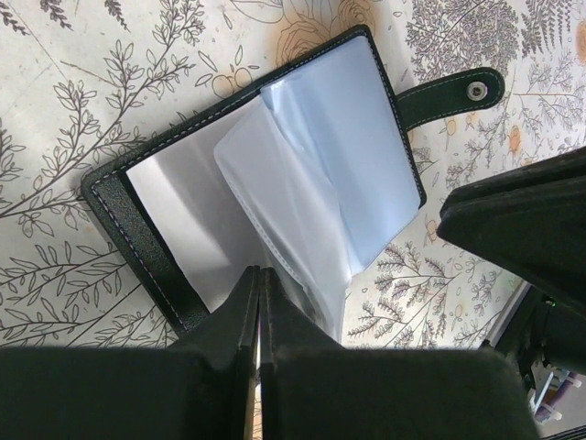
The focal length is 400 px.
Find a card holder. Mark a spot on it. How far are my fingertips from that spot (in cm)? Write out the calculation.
Where the fingertips would meet: at (260, 273), depth ~ 14.9 cm
Card holder: at (166, 203), depth ~ 13.7 cm
Forward = object depth - fingertip depth = 13.7 - 14.9 = -1.2 cm
Right of the fingertips ~ -3.3 cm
Down from the fingertips ~ -2.6 cm
Straight-line distance = sqrt(forward**2 + right**2 + down**2) = sqrt((-1.2)**2 + (-3.3)**2 + (-2.6)**2) = 4.4 cm
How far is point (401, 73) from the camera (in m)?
0.217
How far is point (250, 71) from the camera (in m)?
0.160
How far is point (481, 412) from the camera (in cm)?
3.0
